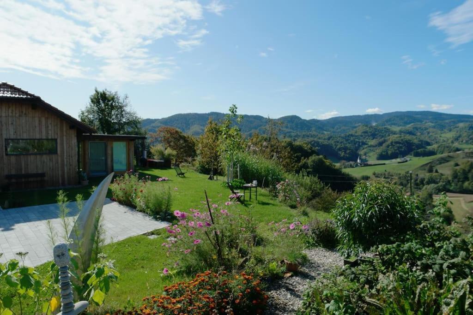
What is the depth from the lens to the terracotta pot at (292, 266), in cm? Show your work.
Edge pixels: (285, 266), (299, 266)
True size across the line of sight ≈ 20.5 cm
Apparent size = 299 - 285 = 14 px
Focal length ≈ 310 px
Distance = focal length * true size / apparent size = 310 * 20.5 / 14 = 453.9 cm
